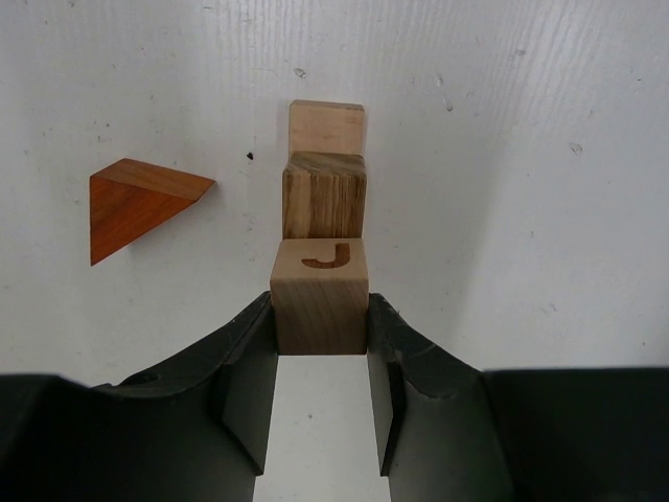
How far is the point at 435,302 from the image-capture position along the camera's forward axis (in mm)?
215

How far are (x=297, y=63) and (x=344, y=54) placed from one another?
0.063ft

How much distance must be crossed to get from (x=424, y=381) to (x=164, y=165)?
0.522 feet

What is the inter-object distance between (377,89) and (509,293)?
0.122 meters

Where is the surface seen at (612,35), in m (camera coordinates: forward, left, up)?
(0.157, -0.107, 0.086)

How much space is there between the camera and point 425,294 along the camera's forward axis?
213 millimetres

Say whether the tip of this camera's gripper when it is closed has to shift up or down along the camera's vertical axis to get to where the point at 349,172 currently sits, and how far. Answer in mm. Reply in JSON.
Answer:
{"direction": "up", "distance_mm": 46}

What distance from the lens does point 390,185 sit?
18.6 cm

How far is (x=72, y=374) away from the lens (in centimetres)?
24.1

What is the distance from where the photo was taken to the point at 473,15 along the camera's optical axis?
0.507 ft

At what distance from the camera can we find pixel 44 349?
0.765 feet

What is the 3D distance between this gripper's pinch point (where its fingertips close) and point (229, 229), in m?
0.073

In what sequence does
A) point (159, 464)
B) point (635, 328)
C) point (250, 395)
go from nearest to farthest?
point (159, 464) < point (250, 395) < point (635, 328)

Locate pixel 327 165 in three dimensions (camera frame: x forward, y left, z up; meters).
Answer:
(0.146, 0.004, 0.033)

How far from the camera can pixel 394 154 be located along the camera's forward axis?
0.179m

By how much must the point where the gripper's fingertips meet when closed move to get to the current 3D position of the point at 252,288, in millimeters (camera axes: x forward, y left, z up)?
(63, 38, 0)

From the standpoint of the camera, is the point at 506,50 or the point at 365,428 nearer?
the point at 506,50

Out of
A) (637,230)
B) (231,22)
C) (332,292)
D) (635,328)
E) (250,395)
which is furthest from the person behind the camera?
(635,328)

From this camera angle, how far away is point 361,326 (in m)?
0.129

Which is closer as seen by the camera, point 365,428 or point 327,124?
point 327,124

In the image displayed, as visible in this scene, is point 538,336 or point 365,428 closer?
point 538,336

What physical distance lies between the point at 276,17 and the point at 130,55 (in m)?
0.061

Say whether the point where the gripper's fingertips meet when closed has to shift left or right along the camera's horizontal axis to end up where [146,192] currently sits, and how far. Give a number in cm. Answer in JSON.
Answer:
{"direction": "left", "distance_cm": 6.9}

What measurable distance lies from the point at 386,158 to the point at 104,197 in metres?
0.117

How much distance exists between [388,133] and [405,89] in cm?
1.9

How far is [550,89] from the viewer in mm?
167

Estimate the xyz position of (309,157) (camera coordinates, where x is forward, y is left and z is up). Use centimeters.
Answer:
(15.5, 1.0, 3.8)
